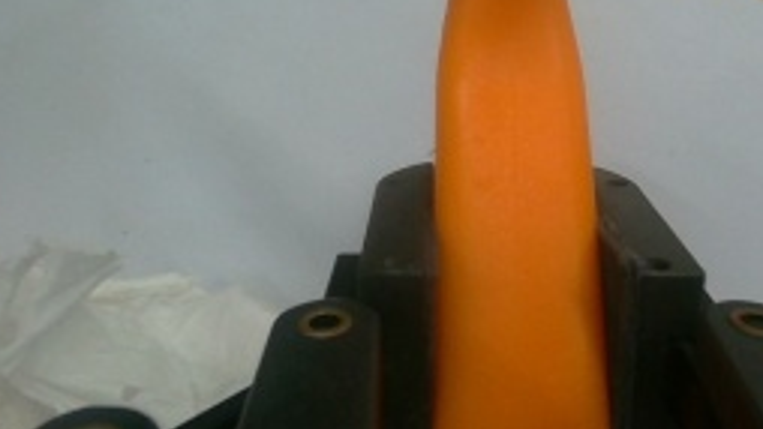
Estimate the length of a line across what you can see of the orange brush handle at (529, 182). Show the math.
Actual span ≈ 2.1 cm
Edges: (437, 185), (590, 181)
Span in pixels = √((590 − 437)² + (185 − 181)²) = 153 px
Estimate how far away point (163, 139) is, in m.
0.236
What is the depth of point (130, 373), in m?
0.145
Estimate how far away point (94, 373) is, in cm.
14.2
